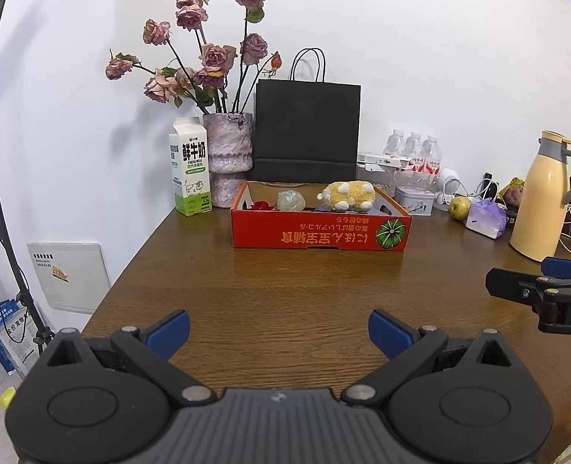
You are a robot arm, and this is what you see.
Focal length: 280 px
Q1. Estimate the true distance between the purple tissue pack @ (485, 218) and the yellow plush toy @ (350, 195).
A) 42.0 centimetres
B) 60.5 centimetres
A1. A)

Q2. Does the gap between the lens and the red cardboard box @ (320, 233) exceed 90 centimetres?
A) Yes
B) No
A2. B)

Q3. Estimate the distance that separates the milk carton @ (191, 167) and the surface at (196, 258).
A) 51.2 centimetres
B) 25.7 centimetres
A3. B)

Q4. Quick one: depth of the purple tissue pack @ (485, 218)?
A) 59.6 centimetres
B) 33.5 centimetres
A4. A)

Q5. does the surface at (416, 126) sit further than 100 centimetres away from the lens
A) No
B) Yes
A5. A)

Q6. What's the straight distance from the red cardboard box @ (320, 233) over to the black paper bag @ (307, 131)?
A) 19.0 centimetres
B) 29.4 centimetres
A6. B)

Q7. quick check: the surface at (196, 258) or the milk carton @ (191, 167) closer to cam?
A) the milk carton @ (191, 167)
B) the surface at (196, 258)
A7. B)

